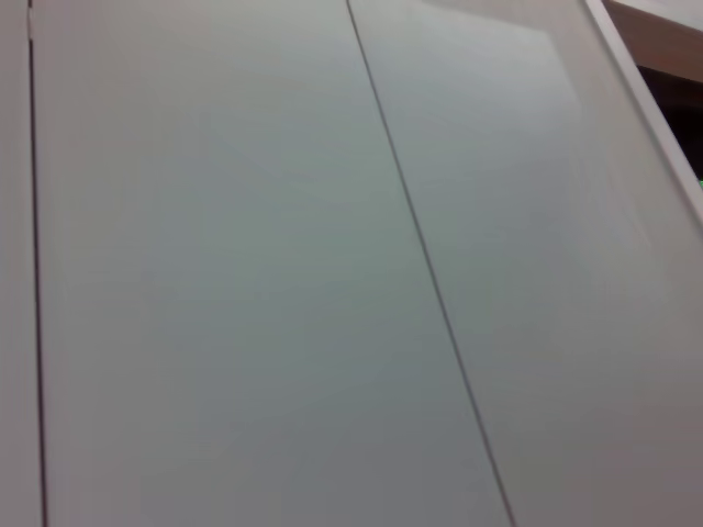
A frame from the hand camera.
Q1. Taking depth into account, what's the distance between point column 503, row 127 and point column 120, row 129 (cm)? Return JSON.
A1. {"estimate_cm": 58.3}

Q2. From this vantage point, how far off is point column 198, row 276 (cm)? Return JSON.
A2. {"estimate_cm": 62.4}

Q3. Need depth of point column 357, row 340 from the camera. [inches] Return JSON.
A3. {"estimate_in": 26.9}

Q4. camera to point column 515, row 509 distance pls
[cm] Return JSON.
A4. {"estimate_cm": 69.0}

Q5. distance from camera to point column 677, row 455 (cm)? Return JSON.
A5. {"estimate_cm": 86.3}

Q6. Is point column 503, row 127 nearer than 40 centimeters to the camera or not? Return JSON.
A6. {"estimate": false}

